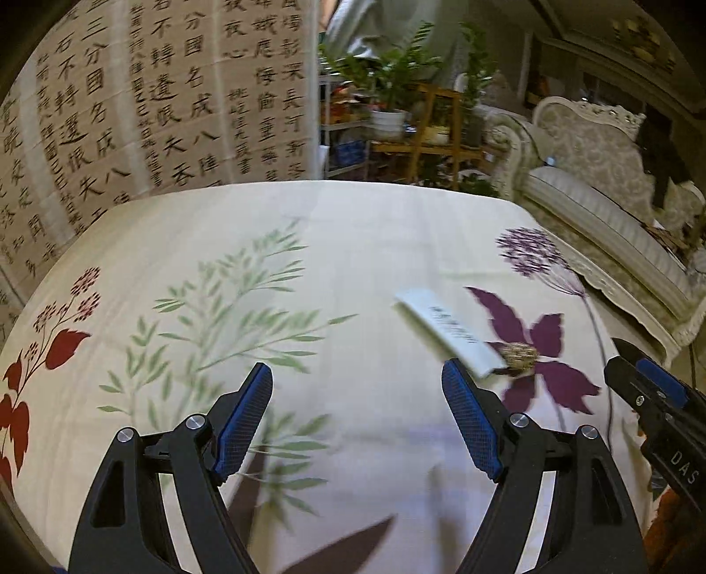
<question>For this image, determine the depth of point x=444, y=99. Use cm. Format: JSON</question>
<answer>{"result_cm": 86.9}</answer>
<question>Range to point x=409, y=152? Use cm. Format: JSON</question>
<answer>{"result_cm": 101.9}</answer>
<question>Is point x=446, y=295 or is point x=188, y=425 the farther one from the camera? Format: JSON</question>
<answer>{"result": "point x=446, y=295"}</answer>
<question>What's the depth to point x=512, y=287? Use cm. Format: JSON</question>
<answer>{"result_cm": 22.0}</answer>
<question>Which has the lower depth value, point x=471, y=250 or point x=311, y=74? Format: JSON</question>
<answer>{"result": "point x=471, y=250"}</answer>
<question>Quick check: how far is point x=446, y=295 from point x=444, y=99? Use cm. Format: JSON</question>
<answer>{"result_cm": 109.3}</answer>
